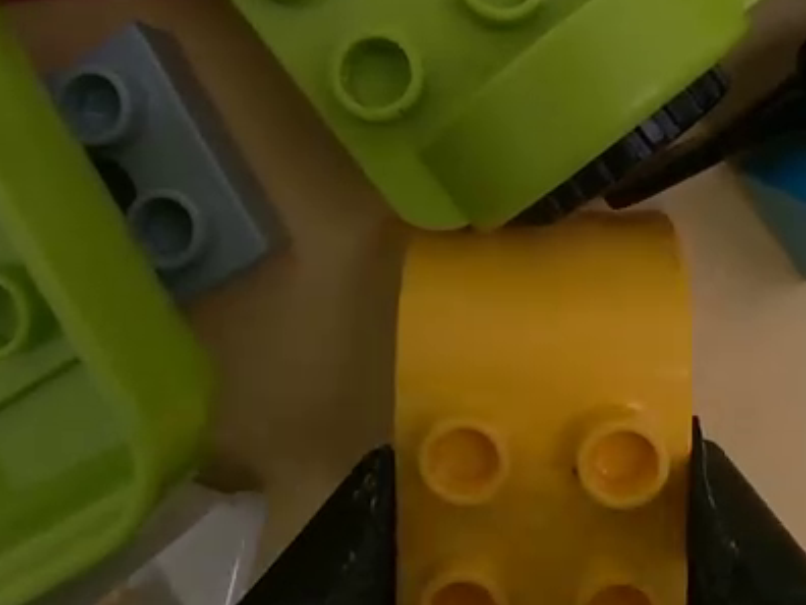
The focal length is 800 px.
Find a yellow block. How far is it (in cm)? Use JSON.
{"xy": [544, 339], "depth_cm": 8.2}
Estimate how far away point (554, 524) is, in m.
0.081
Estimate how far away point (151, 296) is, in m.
0.068
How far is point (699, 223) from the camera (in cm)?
10.3
